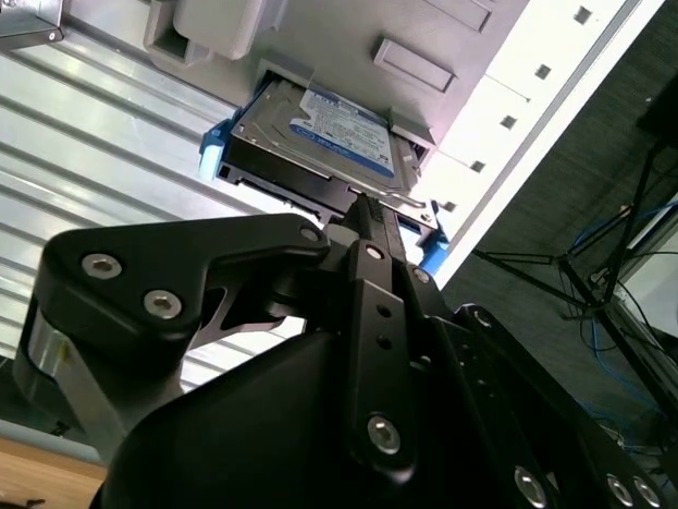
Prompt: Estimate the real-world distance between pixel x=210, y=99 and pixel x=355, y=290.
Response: That's roughly 27.2 centimetres.

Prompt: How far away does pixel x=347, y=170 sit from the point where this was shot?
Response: I'd estimate 19.5 centimetres.

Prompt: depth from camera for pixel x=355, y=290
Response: 9.7 centimetres.

